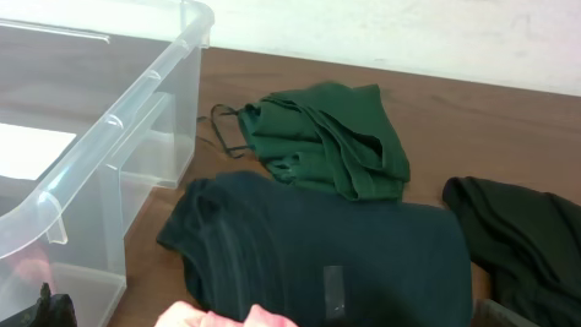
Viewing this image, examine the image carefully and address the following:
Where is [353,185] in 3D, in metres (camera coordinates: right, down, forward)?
(0.050, 0.018, 0.320)

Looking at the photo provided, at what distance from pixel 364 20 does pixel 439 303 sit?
442 millimetres

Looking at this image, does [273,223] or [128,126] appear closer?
[128,126]

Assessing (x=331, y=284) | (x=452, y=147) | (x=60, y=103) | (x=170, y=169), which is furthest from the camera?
(x=452, y=147)

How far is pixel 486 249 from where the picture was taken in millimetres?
302

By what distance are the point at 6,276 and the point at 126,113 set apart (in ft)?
0.313

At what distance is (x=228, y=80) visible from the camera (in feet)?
1.730

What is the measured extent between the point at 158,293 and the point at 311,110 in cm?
20.4

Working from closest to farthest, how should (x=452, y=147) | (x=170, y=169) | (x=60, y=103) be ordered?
1. (x=170, y=169)
2. (x=60, y=103)
3. (x=452, y=147)

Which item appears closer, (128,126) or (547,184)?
(128,126)

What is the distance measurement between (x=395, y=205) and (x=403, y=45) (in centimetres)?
36.2

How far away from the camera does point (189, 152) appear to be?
0.368 m

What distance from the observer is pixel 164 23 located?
1.097ft

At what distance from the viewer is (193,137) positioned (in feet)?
1.213

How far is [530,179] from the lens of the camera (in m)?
0.423

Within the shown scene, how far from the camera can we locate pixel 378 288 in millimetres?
252

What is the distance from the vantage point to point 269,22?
59.5 cm

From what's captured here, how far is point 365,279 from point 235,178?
125 mm

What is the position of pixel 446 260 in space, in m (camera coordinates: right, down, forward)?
(0.105, 0.066, 0.270)

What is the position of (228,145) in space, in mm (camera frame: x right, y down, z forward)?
(-64, -19, 410)

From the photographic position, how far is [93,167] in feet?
0.587

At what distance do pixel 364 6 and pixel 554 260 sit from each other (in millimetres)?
416
